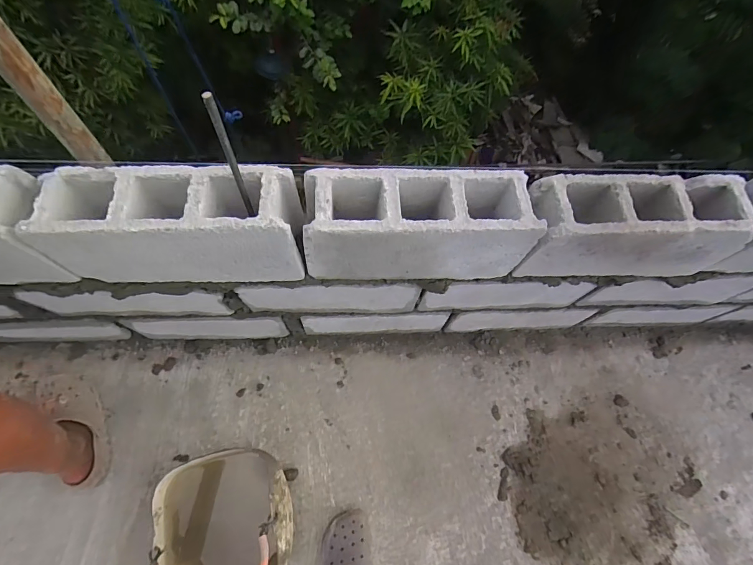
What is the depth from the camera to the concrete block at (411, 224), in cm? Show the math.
Opposite edges: (305, 224), (546, 223)
Physical span across the view ≈ 43.8 cm
Apparent span = √((546 - 305)² + (224 - 223)²) = 241 px
Focal length ≈ 380 px
Depth = focal length × physical span / apparent span = 380 × 43.8 / 241 = 69.1 cm
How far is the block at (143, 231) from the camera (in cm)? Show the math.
Opposite edges: (16, 225), (301, 225)
Physical span across the view ≈ 49.6 cm
Apparent span = 301 - 16 = 285 px
Depth = focal length × physical span / apparent span = 380 × 49.6 / 285 = 66.1 cm
